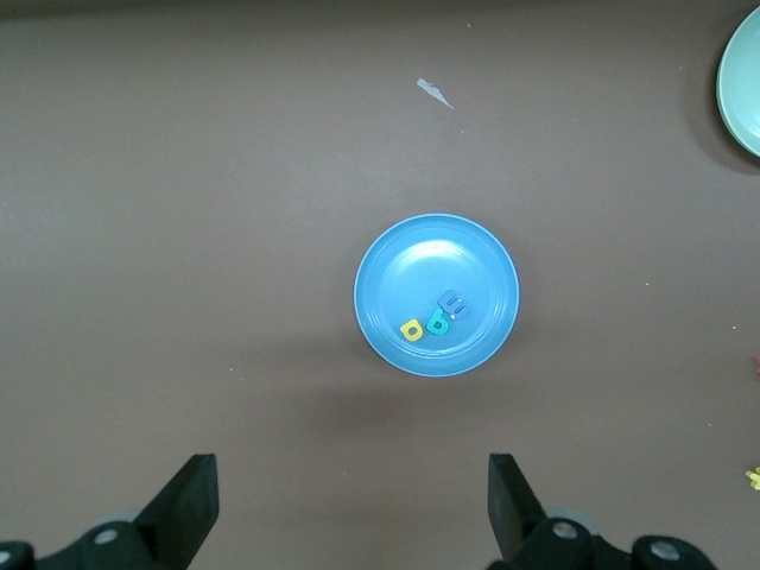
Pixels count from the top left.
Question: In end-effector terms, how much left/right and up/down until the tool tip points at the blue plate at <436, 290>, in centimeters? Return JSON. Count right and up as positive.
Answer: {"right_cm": 7.5, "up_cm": 2.6}

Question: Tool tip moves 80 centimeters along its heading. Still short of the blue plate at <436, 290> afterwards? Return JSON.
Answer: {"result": false}

